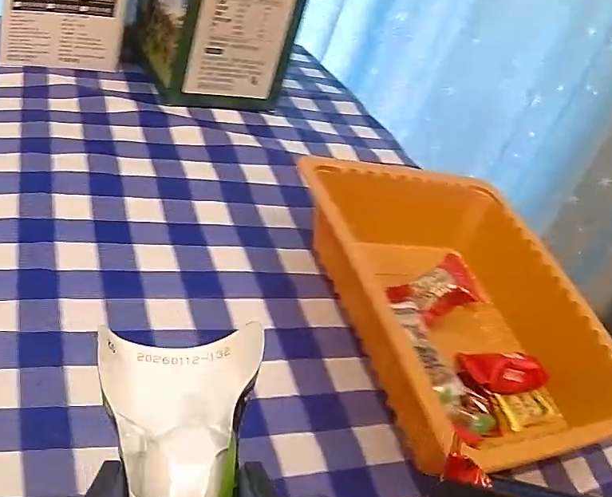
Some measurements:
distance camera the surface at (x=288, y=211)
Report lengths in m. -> Roughly 0.510 m.
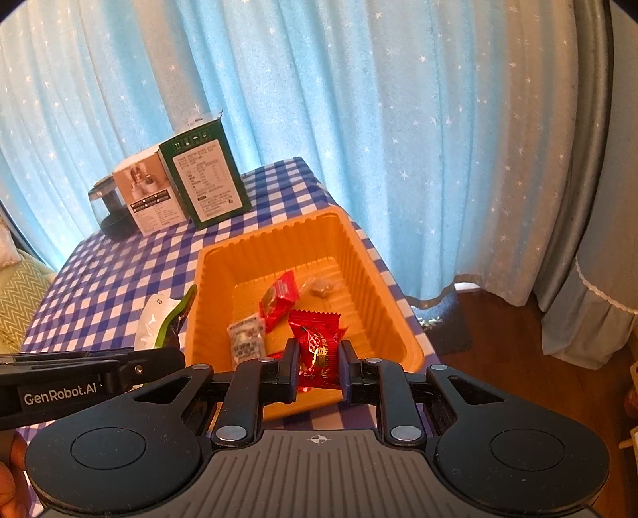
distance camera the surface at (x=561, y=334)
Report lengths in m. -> Roughly 0.862 m.
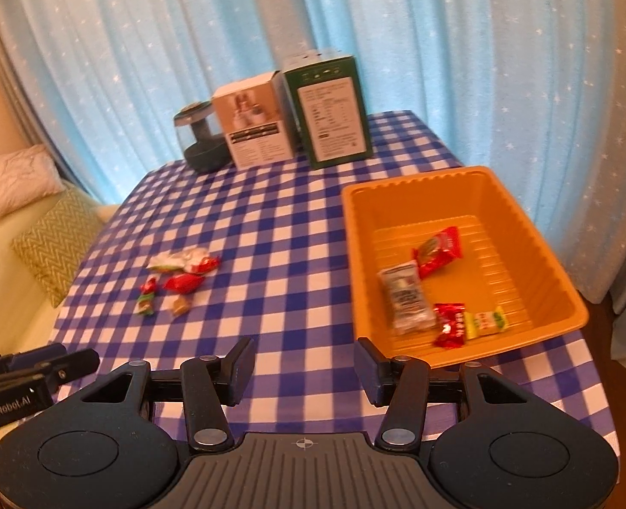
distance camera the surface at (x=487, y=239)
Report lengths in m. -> Roughly 0.382 m.
